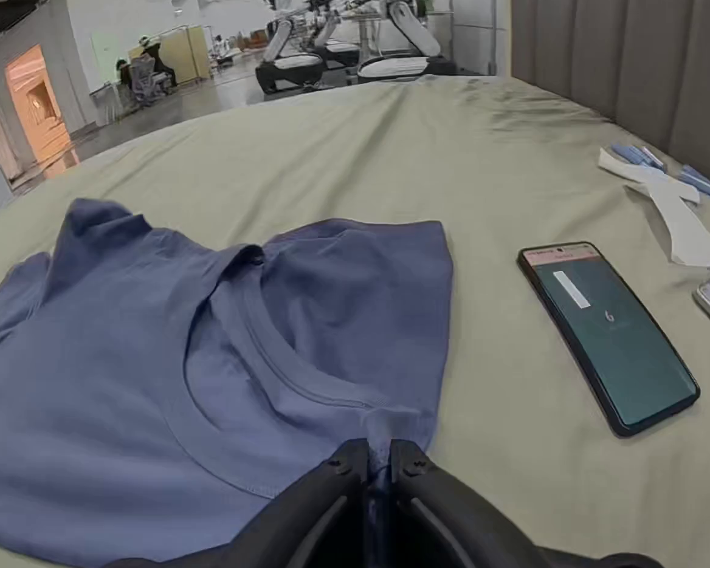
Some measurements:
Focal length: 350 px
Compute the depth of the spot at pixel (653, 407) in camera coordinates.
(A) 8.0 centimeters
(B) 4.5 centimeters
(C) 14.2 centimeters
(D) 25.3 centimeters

(C)

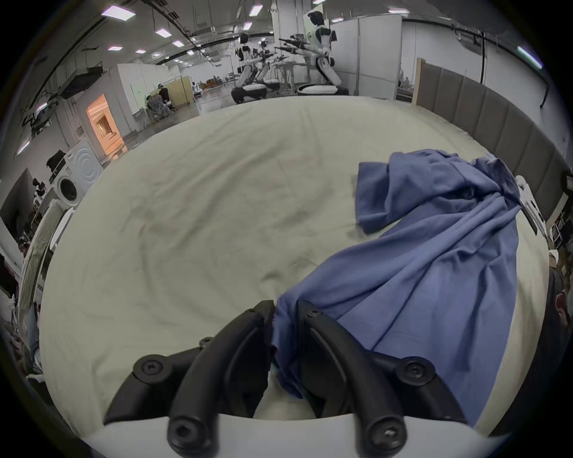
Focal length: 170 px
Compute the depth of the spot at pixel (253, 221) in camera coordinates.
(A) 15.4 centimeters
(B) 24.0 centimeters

(A)

